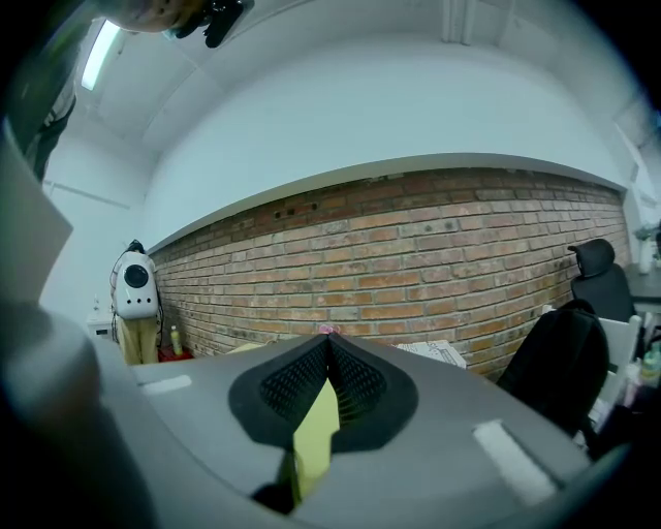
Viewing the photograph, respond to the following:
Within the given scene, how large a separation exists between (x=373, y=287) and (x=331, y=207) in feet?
1.23

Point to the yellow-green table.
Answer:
(315,440)

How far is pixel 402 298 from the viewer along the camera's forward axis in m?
0.53

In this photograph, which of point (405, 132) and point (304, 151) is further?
point (304, 151)

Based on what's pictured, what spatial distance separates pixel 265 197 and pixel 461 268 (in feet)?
2.78

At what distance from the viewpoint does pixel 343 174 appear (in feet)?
1.75

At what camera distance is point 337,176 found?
543 millimetres

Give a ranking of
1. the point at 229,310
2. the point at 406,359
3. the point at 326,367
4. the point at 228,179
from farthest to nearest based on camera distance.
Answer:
1. the point at 229,310
2. the point at 228,179
3. the point at 326,367
4. the point at 406,359

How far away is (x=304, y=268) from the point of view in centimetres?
65.5

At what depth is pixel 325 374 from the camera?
0.10 m

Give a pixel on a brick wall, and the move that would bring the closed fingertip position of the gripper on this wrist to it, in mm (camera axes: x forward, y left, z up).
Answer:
[413,258], offset (430, -312, 56)

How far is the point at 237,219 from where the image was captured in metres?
0.81

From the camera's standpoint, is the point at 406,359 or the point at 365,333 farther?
the point at 365,333

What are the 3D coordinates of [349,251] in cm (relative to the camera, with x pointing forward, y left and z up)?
(60.7, -7.4, 3.2)

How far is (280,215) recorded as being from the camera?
2.358 feet

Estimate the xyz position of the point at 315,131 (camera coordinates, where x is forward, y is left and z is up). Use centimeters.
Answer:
(54.8, 6.4, 53.8)

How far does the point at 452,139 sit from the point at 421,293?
581 mm

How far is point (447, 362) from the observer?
31.9 centimetres

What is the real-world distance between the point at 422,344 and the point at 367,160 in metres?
0.66
